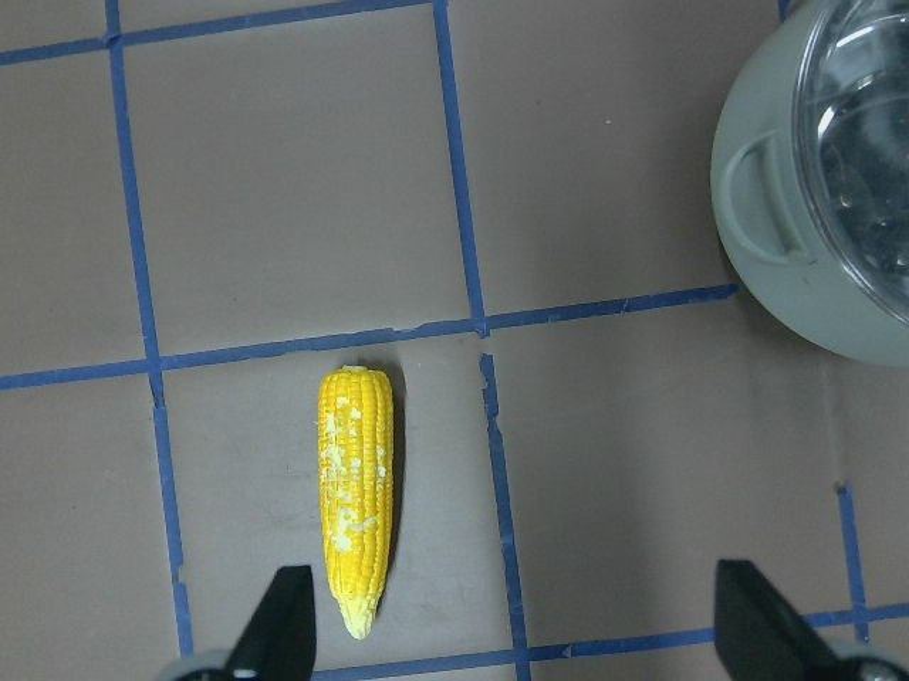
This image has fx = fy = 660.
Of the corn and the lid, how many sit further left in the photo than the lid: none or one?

one

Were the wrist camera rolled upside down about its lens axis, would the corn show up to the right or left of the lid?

right

